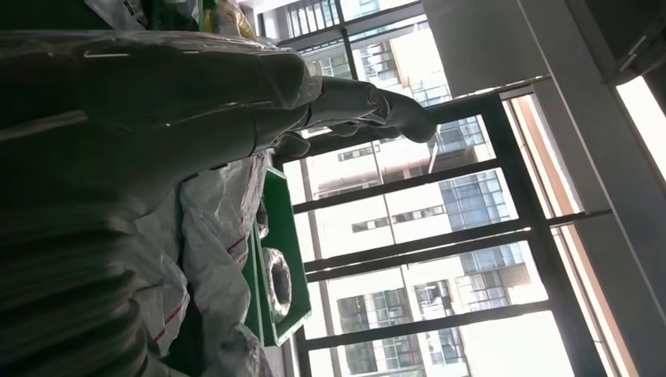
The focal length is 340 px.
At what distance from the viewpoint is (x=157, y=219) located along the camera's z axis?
40.1cm
